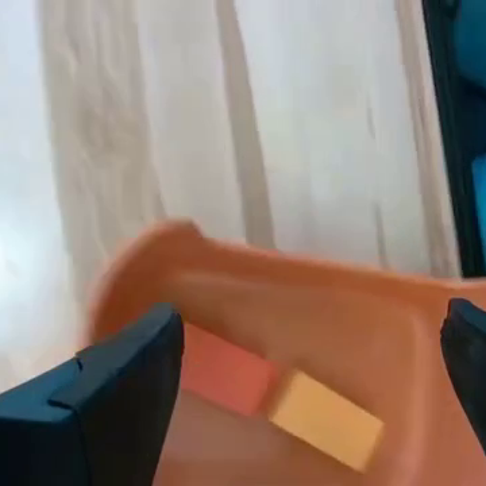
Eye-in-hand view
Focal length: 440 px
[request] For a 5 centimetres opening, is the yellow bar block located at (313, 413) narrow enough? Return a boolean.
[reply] True
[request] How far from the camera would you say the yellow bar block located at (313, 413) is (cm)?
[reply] Maybe 23.4 centimetres.
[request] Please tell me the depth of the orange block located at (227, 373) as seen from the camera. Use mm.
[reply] It's roughly 219 millimetres from the lens.
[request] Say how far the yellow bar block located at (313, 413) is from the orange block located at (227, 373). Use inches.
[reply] Somewhere around 2.1 inches.
